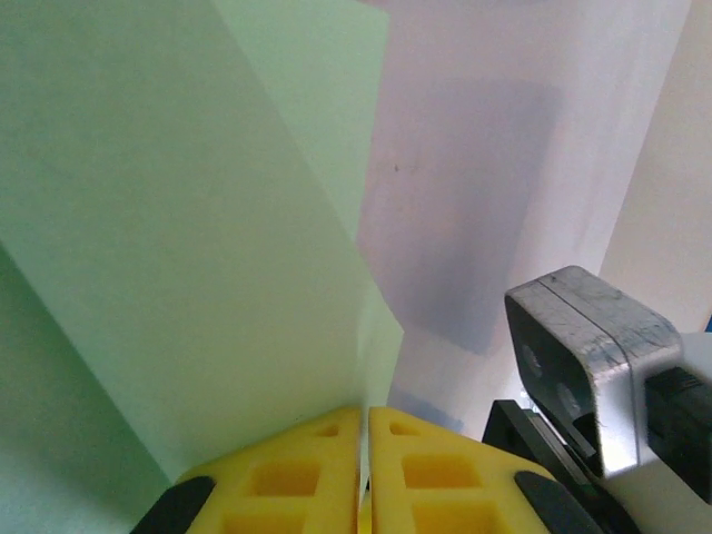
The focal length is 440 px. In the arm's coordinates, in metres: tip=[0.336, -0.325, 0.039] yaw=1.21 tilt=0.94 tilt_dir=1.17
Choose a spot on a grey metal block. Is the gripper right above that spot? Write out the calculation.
Grey metal block: pixel (584, 362)
Where the gripper would land: (312, 400)
Error right in the picture: about 0.039 m
Error up in the picture: about 0.008 m
Picture right, in the arm's axes = (cos(yaw), sin(yaw)) = (cos(1.21), sin(1.21)) = (0.353, 0.936)
Picture up, in the arm's axes = (-sin(yaw), cos(yaw)) = (-0.936, 0.353)
Move = error right * picture right + error up * picture up = 0.039 * (0.353, 0.936) + 0.008 * (-0.936, 0.353) = (0.006, 0.039) m
New position = tip + move = (0.336, -0.325) + (0.006, 0.039) = (0.342, -0.286) m
Length of the move = sqrt(0.006^2 + 0.039^2) = 0.039 m
Lined up (within 0.02 m)? 0.039 >= 0.02, so no
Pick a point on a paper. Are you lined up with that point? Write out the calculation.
Paper: pixel (200, 245)
Where the gripper would land: (312, 400)
Error right in the picture: about -0.018 m
Error up in the picture: about 0.045 m
Picture right, in the arm's axes = (cos(yaw), sin(yaw)) = (cos(1.21), sin(1.21)) = (0.353, 0.936)
Picture up, in the arm's axes = (-sin(yaw), cos(yaw)) = (-0.936, 0.353)
Move = error right * picture right + error up * picture up = -0.018 * (0.353, 0.936) + 0.045 * (-0.936, 0.353) = (-0.048, -0.001) m
New position = tip + move = (0.336, -0.325) + (-0.048, -0.001) = (0.288, -0.326) m
Length of the move = sqrt((-0.048)^2 + (-0.001)^2) = 0.048 m
Lined up (within 0.02 m)? 0.048 >= 0.02, so no
